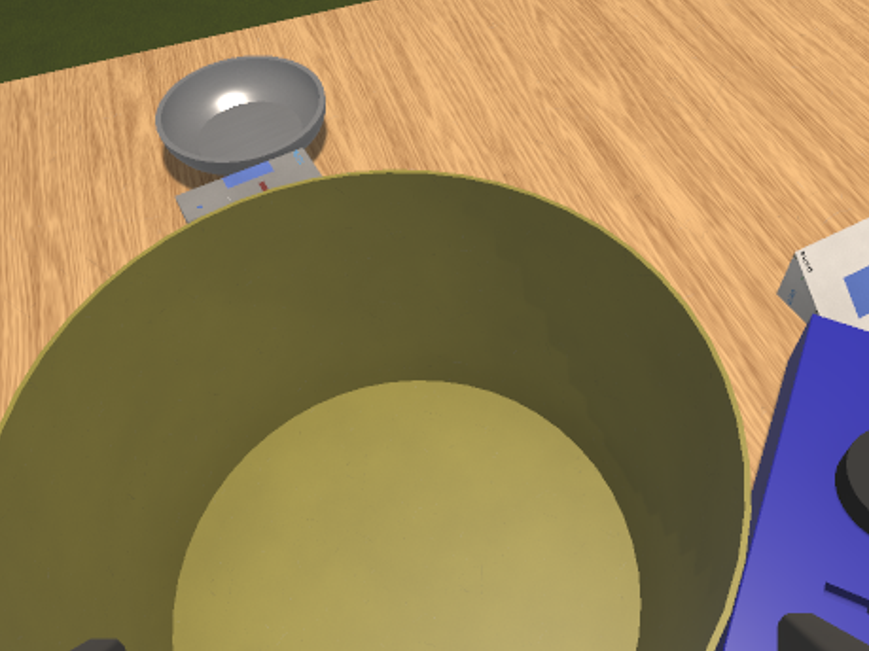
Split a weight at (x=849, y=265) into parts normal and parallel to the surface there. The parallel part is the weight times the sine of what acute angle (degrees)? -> 38 degrees
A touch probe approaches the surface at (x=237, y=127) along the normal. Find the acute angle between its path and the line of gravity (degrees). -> 0 degrees
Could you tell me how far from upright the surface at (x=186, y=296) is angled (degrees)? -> 3 degrees
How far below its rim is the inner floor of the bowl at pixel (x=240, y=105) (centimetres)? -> 2cm
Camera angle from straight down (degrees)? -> 37 degrees
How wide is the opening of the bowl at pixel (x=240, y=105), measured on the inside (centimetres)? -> 10cm
